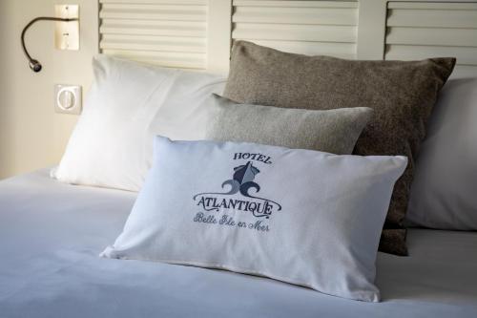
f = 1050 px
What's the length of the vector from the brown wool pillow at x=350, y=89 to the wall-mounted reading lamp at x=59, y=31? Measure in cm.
106.6

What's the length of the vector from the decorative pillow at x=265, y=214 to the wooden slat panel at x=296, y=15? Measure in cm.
92.1

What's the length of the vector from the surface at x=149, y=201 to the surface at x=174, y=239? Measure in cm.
11.3

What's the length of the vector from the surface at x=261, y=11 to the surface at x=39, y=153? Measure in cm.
86.2

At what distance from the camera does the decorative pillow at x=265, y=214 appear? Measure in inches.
84.2

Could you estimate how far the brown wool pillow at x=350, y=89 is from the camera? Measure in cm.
250.4

